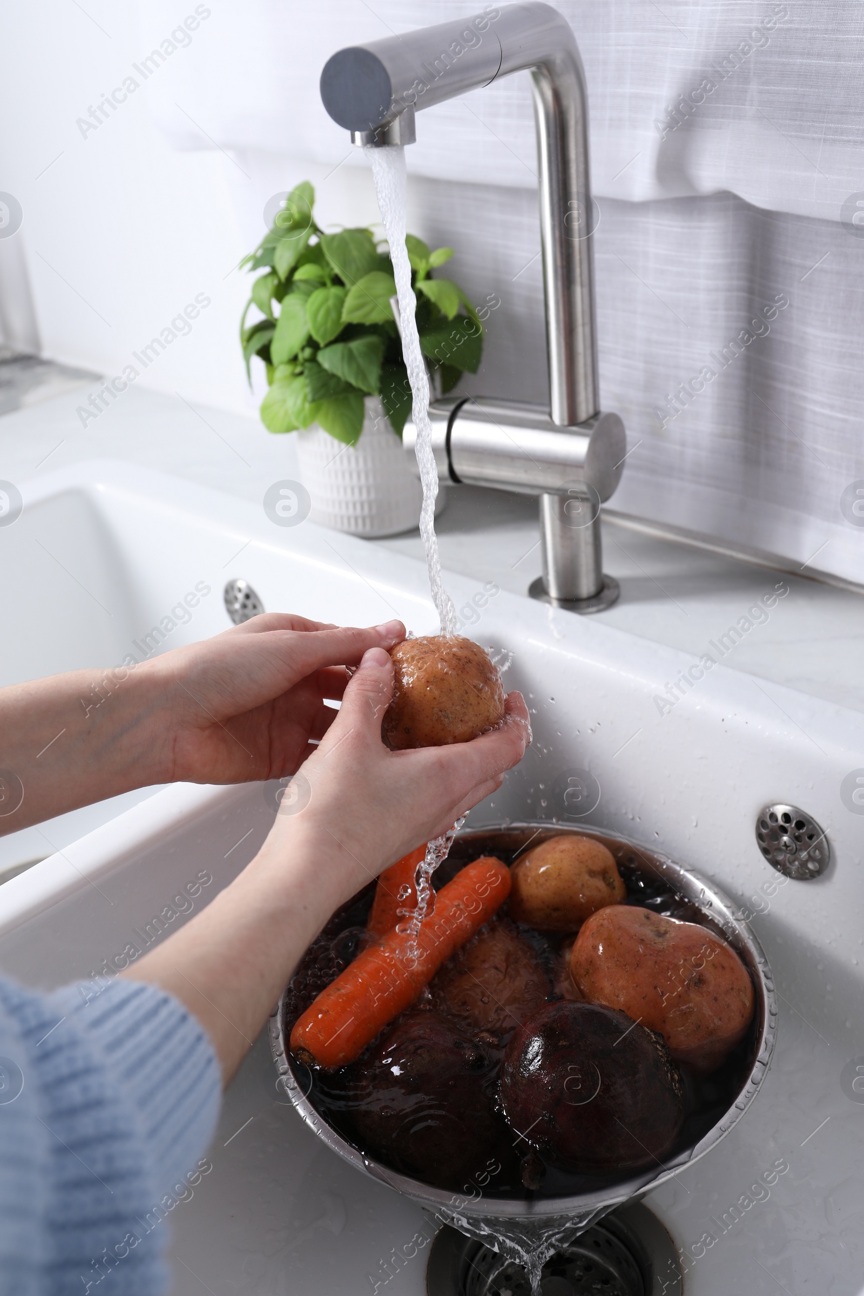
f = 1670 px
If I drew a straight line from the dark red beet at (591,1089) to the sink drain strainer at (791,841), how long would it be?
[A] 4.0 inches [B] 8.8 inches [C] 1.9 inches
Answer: B
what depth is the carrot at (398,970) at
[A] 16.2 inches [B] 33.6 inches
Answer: B
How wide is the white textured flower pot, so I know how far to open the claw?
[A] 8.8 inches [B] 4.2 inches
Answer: B
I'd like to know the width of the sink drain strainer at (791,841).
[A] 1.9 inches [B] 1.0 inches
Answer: A
